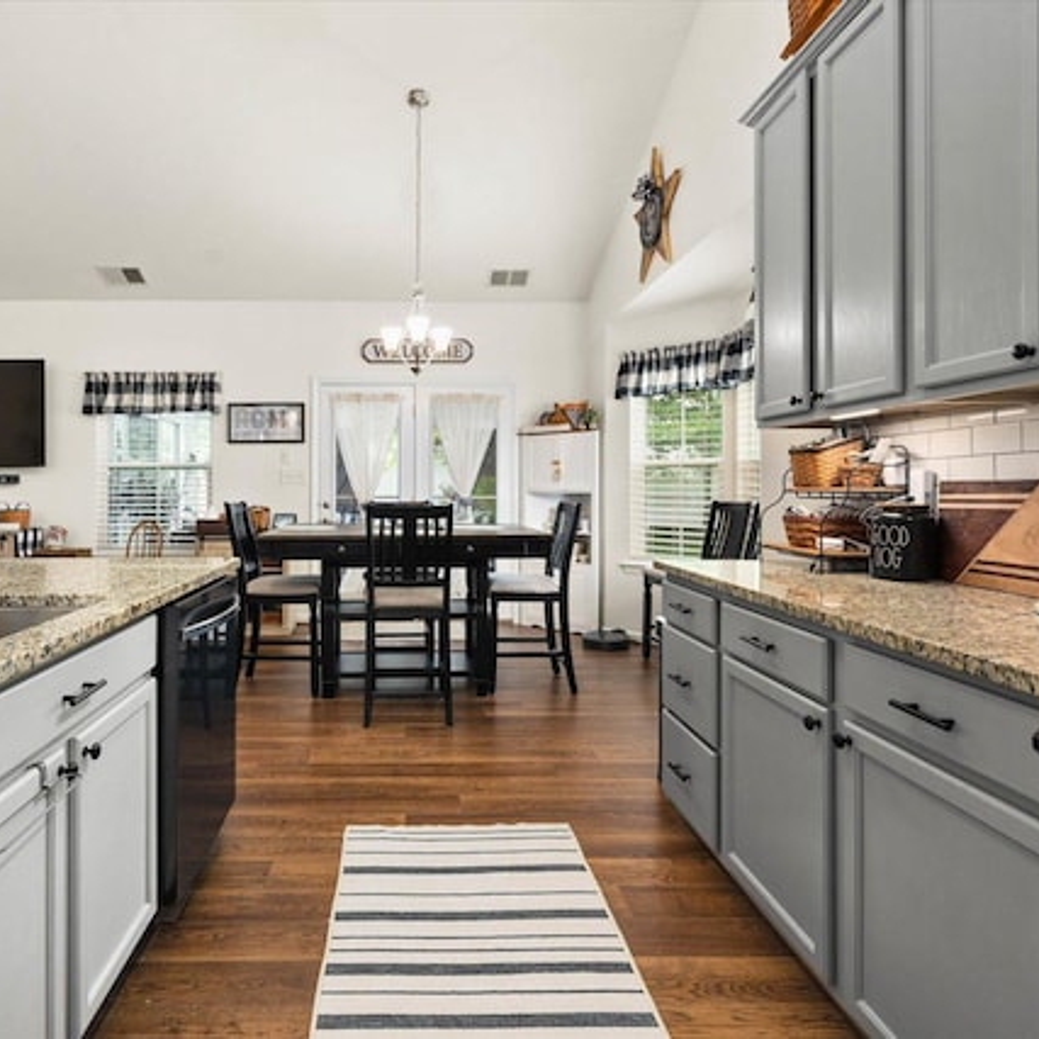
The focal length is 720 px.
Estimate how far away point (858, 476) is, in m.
2.279
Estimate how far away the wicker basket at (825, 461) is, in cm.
241.0
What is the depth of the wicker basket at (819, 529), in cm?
224.0
